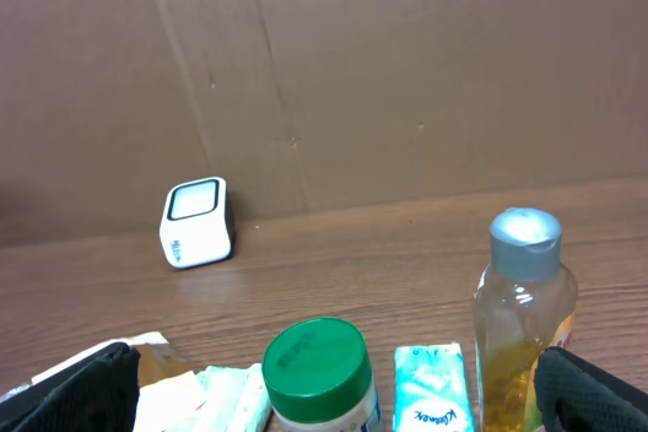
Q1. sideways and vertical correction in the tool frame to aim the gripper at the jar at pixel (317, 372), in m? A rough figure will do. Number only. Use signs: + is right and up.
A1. [-0.02, -0.10]

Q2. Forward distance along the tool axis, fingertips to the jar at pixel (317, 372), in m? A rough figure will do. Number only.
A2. 0.10

